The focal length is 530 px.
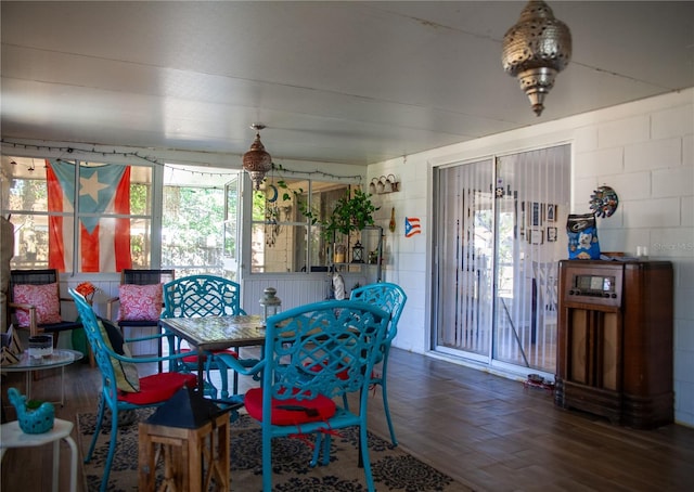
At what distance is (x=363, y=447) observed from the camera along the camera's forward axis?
2469 mm

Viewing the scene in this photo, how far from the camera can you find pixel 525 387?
14.9 ft

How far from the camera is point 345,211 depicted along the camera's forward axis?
6449mm

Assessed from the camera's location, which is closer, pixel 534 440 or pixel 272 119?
pixel 534 440

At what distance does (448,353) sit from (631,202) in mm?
2531

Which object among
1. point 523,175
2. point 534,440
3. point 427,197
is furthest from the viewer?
point 427,197

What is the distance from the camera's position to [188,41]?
9.61 ft

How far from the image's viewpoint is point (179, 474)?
1.90 metres

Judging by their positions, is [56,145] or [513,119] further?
[56,145]

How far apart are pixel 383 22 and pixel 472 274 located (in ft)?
10.8

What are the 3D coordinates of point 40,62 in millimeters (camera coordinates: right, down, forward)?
(-1891, -1135, 3297)

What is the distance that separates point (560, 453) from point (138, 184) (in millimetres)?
4920

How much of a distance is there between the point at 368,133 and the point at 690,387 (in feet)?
10.9

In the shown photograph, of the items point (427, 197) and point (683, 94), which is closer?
point (683, 94)

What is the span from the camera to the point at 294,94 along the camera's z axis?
3896 millimetres

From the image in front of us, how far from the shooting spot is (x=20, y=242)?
5418 millimetres

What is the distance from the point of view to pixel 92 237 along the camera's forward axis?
5711 millimetres

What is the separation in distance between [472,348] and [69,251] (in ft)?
14.1

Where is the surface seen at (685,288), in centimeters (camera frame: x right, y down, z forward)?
(231, 29, 364)

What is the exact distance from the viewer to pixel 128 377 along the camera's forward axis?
2.59 metres

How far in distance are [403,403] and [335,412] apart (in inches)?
67.8

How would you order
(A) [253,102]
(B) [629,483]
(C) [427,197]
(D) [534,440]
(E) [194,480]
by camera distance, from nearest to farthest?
(E) [194,480] < (B) [629,483] < (D) [534,440] < (A) [253,102] < (C) [427,197]

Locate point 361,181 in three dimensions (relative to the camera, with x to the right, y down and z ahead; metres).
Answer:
(0.19, -0.86, 7.09)
